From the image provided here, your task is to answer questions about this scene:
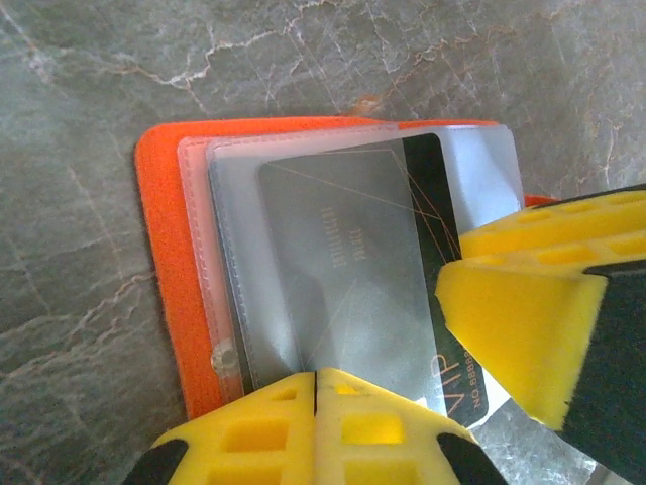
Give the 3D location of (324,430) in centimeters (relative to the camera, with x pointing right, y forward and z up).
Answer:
(0.1, 6.4, -3.0)

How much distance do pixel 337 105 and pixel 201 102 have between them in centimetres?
4.2

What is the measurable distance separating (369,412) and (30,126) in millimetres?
80

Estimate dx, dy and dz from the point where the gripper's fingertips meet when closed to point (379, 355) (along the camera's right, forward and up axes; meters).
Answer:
(0.014, 0.008, 0.006)

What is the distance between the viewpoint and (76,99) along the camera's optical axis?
7.6 centimetres

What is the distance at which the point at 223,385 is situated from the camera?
0.280ft

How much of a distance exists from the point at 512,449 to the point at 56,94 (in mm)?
187

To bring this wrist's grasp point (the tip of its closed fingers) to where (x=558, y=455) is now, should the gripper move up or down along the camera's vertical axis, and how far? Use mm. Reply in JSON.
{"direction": "down", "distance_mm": 62}

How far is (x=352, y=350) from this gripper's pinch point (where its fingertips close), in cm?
1.2

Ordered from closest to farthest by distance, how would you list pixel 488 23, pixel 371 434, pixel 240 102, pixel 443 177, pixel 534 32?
pixel 371 434 < pixel 240 102 < pixel 443 177 < pixel 488 23 < pixel 534 32

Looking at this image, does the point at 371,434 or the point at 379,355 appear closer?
the point at 371,434

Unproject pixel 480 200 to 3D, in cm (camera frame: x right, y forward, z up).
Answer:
(5.3, 12.9, 1.4)

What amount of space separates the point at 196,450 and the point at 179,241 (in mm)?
41

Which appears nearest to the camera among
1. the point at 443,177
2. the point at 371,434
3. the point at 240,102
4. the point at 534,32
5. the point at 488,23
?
the point at 371,434

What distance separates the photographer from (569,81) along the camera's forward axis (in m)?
0.22

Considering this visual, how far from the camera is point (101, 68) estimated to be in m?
0.08

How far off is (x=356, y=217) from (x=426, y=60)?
0.08 metres

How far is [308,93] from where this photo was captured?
0.11 m

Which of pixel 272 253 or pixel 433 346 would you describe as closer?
pixel 272 253

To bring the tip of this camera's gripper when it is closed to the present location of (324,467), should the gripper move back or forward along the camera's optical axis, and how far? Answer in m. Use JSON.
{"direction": "back", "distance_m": 0.038}

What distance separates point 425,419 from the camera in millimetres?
67

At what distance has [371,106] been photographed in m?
0.12

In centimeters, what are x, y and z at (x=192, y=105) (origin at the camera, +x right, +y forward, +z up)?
(-2.9, 9.0, 3.1)

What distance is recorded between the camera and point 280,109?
0.10m

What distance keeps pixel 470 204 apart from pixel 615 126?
0.705 feet

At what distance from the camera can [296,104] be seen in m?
0.11

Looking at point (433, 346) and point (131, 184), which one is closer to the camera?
point (131, 184)
